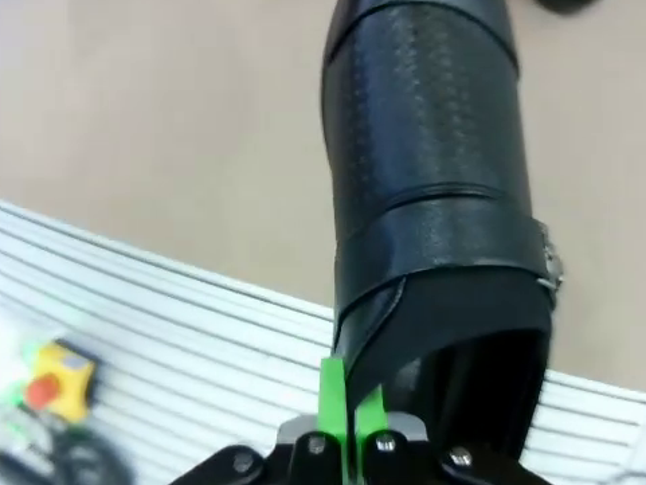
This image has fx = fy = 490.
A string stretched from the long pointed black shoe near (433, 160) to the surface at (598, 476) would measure 57.7 cm.
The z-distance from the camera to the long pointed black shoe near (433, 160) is 14.0 cm.
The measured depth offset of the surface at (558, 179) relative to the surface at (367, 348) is 22.8 cm.
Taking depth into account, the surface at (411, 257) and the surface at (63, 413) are 58.8 cm apart.
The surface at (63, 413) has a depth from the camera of 54.3 cm.
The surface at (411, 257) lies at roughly 13.0 cm from the camera.
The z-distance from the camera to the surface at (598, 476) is 50.1 cm.
